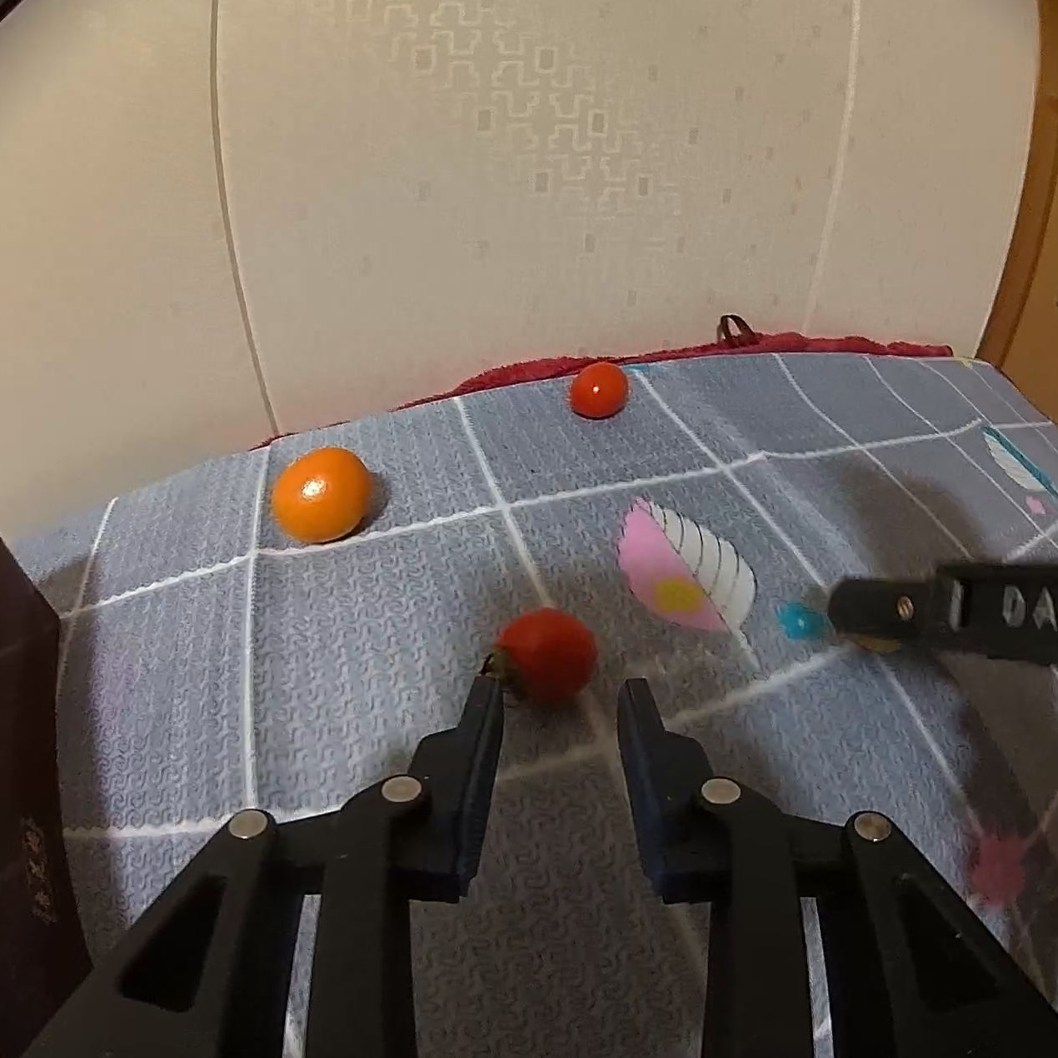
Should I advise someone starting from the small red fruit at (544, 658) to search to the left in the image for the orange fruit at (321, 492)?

Yes.

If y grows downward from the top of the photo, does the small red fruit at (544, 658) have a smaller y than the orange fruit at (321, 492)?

No.

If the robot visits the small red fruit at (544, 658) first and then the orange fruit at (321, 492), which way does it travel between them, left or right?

Left.

